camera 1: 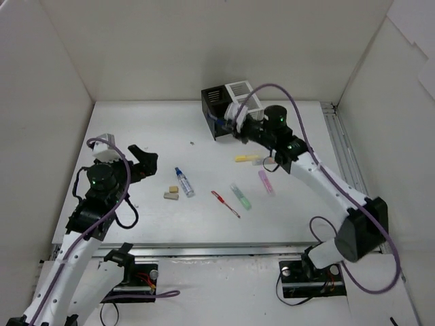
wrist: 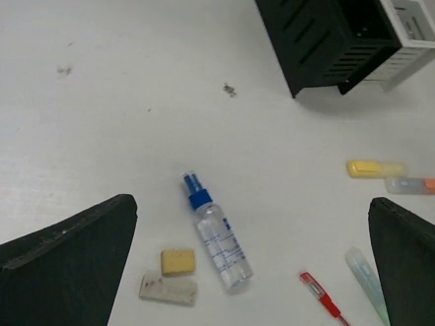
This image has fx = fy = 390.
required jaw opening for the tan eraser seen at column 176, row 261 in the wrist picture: 3 cm
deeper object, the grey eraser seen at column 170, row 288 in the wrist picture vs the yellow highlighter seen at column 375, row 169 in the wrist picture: the yellow highlighter
